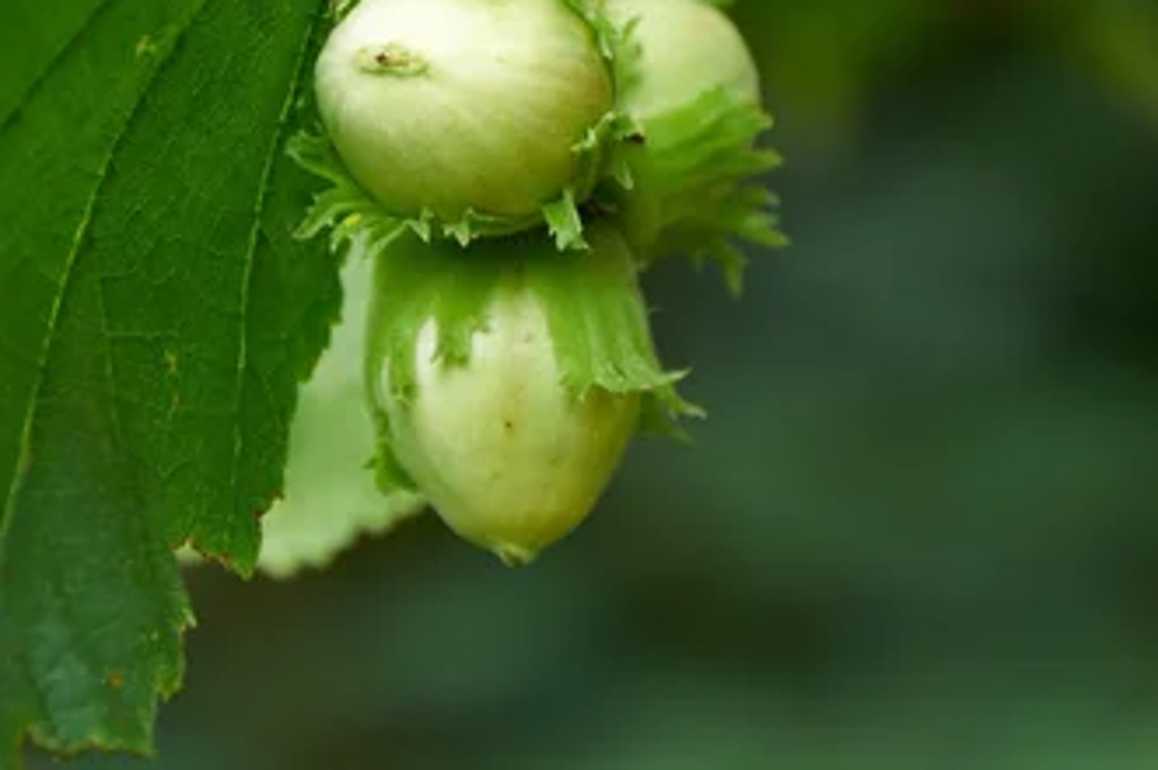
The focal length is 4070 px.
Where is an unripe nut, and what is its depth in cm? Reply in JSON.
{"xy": [509, 379], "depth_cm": 26.6}
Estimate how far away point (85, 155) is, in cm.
25.8
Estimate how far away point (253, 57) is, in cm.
26.8
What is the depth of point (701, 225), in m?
0.28
